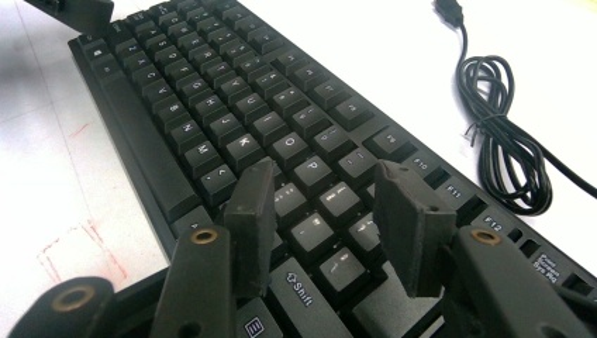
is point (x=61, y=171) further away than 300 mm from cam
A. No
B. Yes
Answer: A
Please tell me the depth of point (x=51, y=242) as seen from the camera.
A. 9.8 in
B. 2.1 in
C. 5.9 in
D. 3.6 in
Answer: C
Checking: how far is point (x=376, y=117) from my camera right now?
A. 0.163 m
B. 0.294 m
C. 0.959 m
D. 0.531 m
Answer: A
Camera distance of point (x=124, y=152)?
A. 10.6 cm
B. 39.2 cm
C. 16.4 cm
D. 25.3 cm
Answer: C
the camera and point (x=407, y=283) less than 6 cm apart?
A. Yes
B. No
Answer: B
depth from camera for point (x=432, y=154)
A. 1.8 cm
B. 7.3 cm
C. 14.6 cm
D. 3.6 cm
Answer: C
